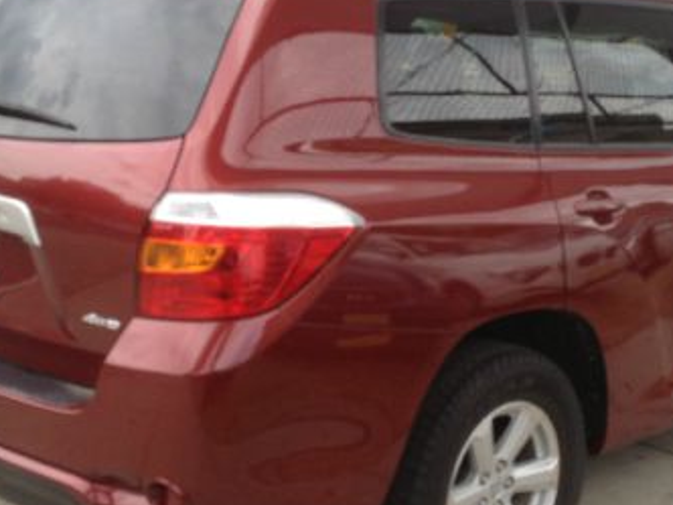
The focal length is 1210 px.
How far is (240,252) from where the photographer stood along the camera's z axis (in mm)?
2543

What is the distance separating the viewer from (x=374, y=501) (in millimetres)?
2804

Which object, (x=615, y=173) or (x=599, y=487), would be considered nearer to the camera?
(x=615, y=173)

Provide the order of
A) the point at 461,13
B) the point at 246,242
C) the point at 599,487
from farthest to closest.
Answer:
the point at 599,487, the point at 461,13, the point at 246,242

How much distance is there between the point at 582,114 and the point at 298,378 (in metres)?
1.26

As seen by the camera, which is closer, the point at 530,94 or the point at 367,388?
the point at 367,388

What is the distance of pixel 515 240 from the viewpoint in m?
2.97

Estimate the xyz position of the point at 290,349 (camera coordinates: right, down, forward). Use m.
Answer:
(-0.10, 0.21, 2.57)

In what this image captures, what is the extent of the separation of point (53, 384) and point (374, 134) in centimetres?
92

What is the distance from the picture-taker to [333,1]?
9.30ft

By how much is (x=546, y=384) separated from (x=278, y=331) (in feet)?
2.97

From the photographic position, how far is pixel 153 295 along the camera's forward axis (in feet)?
8.49

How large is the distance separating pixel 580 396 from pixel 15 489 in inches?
61.8

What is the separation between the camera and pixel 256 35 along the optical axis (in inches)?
106

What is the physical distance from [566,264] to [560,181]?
227 millimetres

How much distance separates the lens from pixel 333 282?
2.61 metres

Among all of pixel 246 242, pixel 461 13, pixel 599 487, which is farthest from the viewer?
pixel 599 487

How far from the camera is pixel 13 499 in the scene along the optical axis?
2.89 m

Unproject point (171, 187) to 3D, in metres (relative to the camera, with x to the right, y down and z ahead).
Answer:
(-0.34, -0.14, 2.59)

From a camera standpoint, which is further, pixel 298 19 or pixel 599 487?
pixel 599 487

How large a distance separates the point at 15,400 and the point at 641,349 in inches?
67.5

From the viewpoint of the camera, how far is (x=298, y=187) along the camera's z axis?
2628mm

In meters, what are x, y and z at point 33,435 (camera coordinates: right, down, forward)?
(-0.68, 0.41, 2.78)
